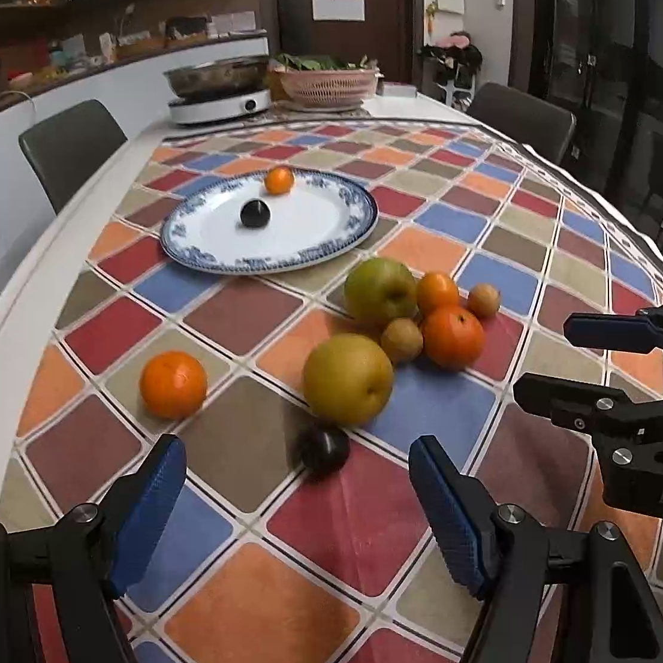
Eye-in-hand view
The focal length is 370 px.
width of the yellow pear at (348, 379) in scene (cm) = 4.6
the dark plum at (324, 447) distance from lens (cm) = 17.1
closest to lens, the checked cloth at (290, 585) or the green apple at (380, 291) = checked cloth
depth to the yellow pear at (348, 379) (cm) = 17.2
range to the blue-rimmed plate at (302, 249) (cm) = 30.8
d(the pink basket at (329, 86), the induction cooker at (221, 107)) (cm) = 23.4
